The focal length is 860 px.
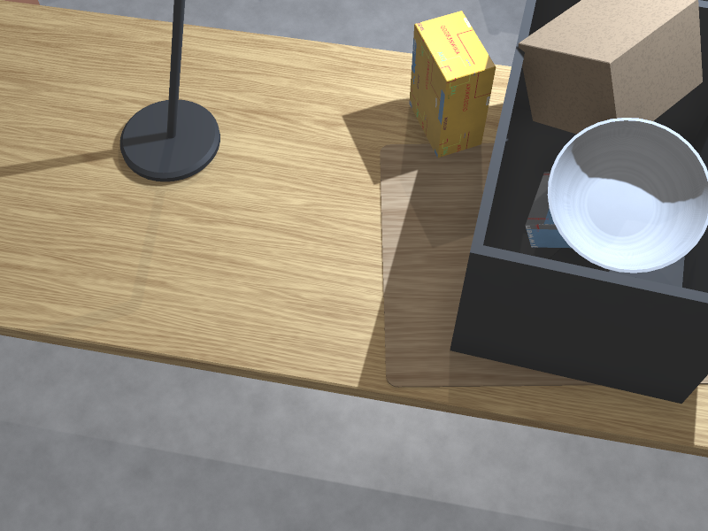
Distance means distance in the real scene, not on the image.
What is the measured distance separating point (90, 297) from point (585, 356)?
0.573 m

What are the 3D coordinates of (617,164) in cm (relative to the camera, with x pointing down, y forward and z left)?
(-10.5, 88.3, -27.2)

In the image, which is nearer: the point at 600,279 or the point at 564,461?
the point at 600,279

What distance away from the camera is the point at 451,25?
102.8cm

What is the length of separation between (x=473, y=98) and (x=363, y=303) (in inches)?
11.08

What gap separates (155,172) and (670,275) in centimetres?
64.7

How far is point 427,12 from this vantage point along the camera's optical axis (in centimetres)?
213.2

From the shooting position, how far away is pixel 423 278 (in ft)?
3.360

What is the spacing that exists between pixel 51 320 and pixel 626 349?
64.7cm

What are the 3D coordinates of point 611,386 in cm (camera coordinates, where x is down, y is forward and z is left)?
(13.4, 94.9, -28.6)

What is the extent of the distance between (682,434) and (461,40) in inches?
20.20

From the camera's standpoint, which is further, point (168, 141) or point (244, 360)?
point (168, 141)

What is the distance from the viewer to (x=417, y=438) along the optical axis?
5.210 feet

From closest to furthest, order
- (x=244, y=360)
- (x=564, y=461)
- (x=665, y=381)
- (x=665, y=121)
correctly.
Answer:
(x=665, y=381) < (x=244, y=360) < (x=665, y=121) < (x=564, y=461)

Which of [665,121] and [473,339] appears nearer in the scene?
[473,339]

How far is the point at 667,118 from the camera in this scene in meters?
1.093

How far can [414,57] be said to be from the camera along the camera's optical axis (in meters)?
1.072

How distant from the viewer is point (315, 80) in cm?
118.5

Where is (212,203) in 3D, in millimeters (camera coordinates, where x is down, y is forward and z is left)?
(-78, 1085, 179)

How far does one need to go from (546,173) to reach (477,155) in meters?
0.118

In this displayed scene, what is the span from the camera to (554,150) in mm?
1113

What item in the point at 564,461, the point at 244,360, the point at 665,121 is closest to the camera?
the point at 244,360

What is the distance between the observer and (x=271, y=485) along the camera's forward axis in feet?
5.079
